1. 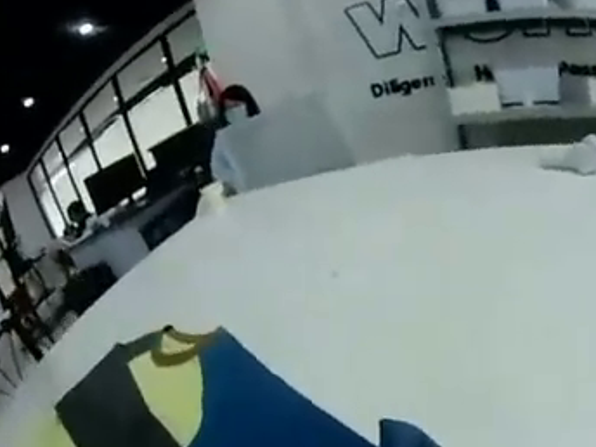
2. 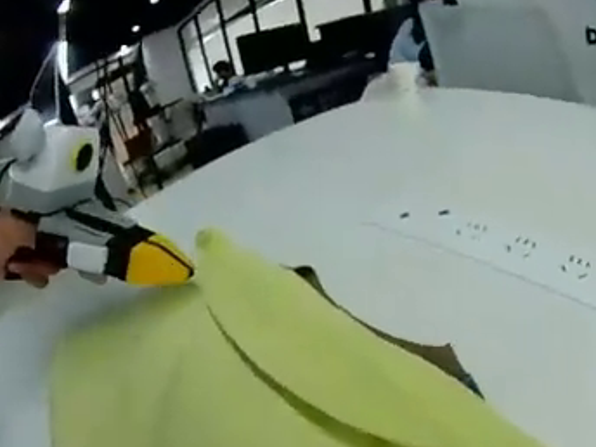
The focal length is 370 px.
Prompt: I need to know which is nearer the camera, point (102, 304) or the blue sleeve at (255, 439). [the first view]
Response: Comparing point (102, 304) with the blue sleeve at (255, 439), the nearer to the camera is the blue sleeve at (255, 439).

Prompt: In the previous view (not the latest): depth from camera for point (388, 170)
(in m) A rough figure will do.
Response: Point (388, 170) is at a depth of 0.9 metres.

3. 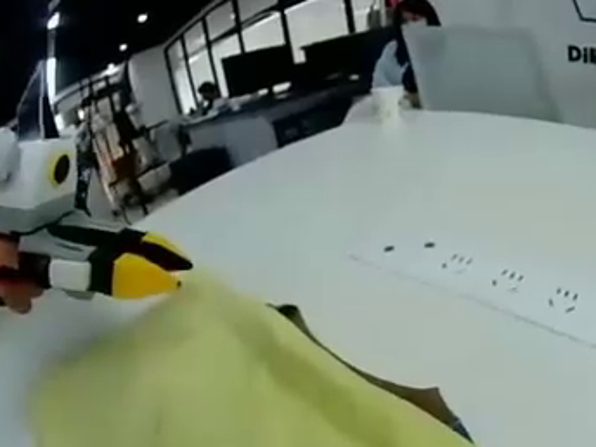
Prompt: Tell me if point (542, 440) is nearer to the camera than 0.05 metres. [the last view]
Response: No

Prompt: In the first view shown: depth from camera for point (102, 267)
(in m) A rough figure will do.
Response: Along the camera's viewing axis, point (102, 267) is 2.5 metres out.

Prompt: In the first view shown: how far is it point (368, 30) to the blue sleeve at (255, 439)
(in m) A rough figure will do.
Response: Taking depth into account, point (368, 30) and the blue sleeve at (255, 439) are 2.6 metres apart.

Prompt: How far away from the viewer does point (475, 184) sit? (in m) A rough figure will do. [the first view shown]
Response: Looking through the camera, point (475, 184) is about 0.6 metres away.

